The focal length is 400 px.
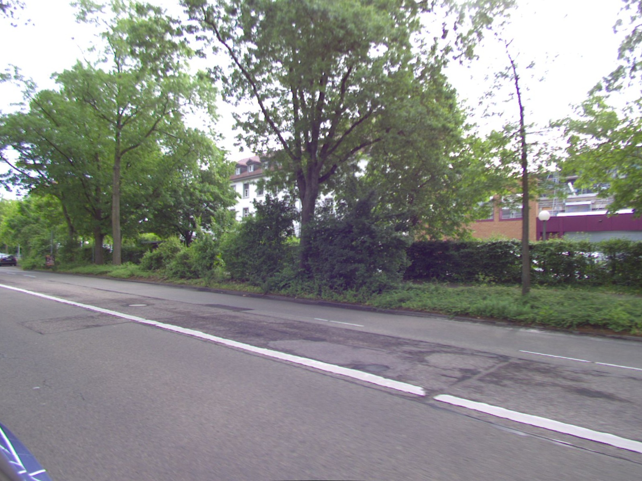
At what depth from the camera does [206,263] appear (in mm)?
19109

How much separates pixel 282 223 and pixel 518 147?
870 cm

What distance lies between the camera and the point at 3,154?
3079 centimetres

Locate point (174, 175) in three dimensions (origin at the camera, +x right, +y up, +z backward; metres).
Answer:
(-11.78, 5.09, -32.18)

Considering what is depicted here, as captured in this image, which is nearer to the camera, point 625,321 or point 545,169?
point 625,321

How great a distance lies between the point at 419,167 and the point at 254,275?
8.95 meters

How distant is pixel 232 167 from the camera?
36816 millimetres

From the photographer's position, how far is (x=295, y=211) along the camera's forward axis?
1479 cm

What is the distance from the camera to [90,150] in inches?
1126

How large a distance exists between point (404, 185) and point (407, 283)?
1206 centimetres

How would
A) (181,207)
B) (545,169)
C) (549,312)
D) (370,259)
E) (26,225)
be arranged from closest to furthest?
1. (549,312)
2. (545,169)
3. (370,259)
4. (181,207)
5. (26,225)

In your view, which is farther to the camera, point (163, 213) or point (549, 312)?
point (163, 213)

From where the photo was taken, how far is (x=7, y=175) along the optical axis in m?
29.9

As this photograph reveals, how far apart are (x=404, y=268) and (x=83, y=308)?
8977 millimetres

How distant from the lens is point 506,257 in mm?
17859

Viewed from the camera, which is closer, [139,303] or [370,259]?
[139,303]

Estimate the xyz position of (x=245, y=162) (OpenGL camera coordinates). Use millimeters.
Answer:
(-12007, 12213, -64013)

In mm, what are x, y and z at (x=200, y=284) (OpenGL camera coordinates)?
(-5442, -1950, -18155)

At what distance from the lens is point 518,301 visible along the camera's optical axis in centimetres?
963

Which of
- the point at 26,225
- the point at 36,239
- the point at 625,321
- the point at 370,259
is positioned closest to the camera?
the point at 625,321

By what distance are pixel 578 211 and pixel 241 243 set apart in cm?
3046

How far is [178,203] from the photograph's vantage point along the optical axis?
121 feet

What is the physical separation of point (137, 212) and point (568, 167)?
30.1m
